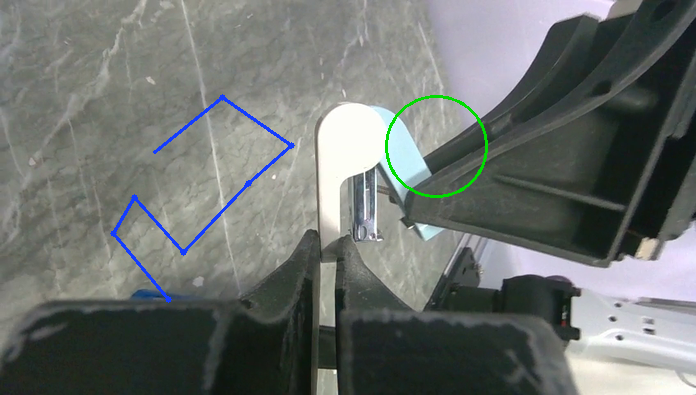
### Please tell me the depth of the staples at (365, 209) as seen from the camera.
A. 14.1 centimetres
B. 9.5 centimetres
A. 14.1 centimetres

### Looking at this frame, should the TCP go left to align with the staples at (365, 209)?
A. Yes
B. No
B. No

